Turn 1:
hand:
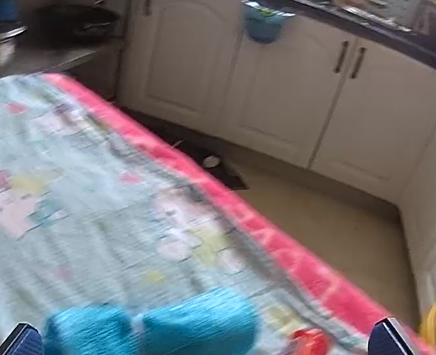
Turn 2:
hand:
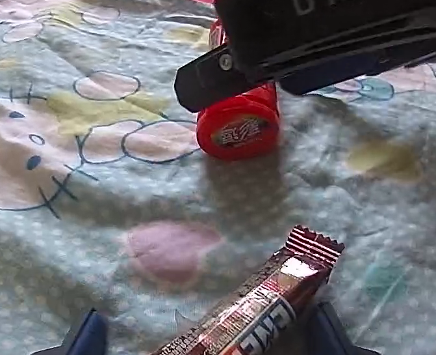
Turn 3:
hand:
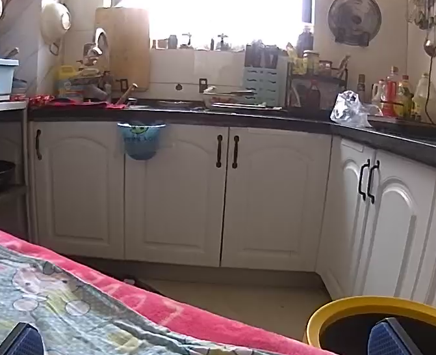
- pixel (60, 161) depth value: 1.6 m
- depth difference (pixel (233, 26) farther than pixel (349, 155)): 0.8 m
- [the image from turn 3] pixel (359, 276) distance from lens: 1.2 m
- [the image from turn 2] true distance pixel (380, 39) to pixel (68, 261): 0.1 m
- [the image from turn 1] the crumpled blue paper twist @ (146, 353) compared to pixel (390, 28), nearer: the crumpled blue paper twist @ (146, 353)
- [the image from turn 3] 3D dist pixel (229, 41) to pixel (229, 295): 1.3 m
